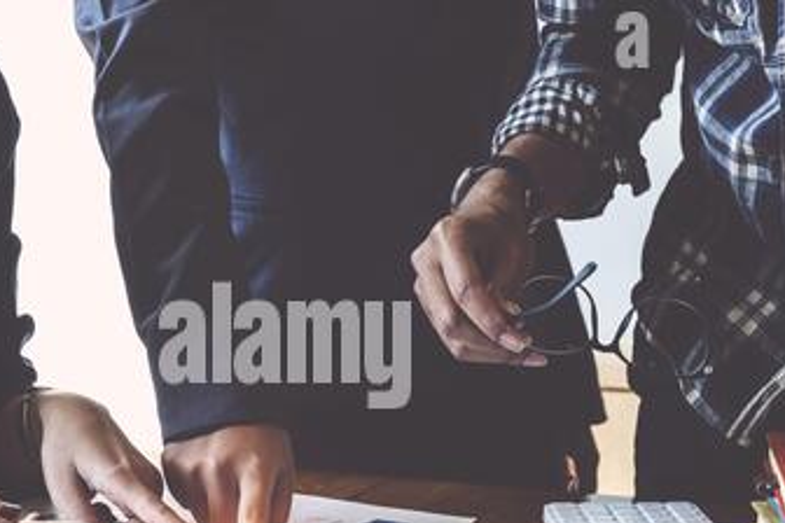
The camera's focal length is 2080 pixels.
Question: Could you estimate how far the eyeglasses @ (643, 314) is from the camera (centimeters)? Number only.
Answer: 161

Question: What is the depth value of the point at (634, 33) (centimeters)? Number only.
Answer: 159

Question: Judging from the image, how far is the point at (634, 33) from the eyeglasses @ (643, 314) (centimeters)? Number only.
Answer: 21

Question: Say the depth of the point at (564, 120). [centimeters] Number only.
Answer: 155

